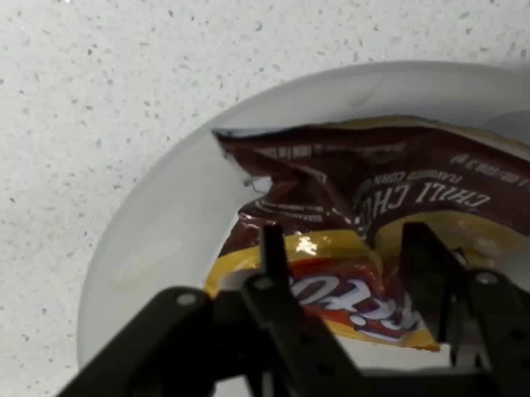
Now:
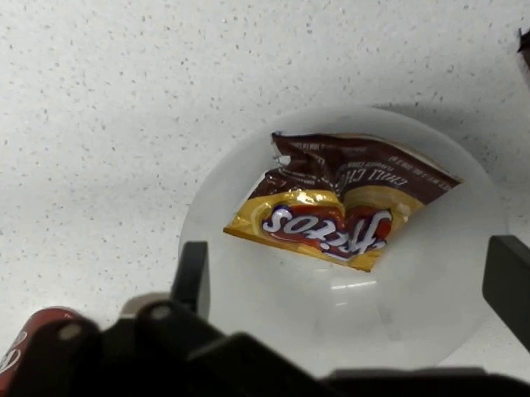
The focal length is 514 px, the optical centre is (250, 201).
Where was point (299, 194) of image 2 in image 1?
[300, 241]
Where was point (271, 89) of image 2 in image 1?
[237, 76]
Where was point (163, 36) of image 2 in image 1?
[52, 14]
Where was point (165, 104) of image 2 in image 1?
[77, 121]
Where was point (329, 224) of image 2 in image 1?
[359, 285]
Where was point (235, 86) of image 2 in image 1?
[179, 79]
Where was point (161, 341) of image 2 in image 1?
on the gripper
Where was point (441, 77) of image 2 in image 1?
[519, 16]
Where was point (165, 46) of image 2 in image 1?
[60, 29]
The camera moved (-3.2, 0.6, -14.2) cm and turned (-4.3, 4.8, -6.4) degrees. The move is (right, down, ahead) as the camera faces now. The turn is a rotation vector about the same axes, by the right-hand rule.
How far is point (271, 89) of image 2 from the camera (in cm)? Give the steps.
In image 1: (237, 76)
Lens distortion: small
Without the rotation = (237, 76) rotated by (4.3, -4.8, 6.4) degrees = (210, 31)
Parallax in x = 210 - 271 = -61 px
Pixels from centre = 210 - 250 = -40 px
Depth = (focal length * move right - pixels from centre * move ahead) / parallax = (514 * (-3.2) - (-40) * (-14.2)) / (-61) = (-1644.8 - 568) / (-61) = -2212.8 / (-61) = 36.3 cm
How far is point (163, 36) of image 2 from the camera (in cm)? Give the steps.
In image 1: (52, 14)
Lens distortion: small
Without the rotation = (52, 14) rotated by (4.3, -4.8, 6.4) degrees = (19, -64)
Parallax in x = 19 - 163 = -144 px
Pixels from centre = 19 - 250 = -231 px
Depth = (focal length * move right - pixels from centre * move ahead) / parallax = (514 * (-3.2) - (-231) * (-14.2)) / (-144) = (-1644.8 - 3280.2) / (-144) = -4925 / (-144) = 34.2 cm
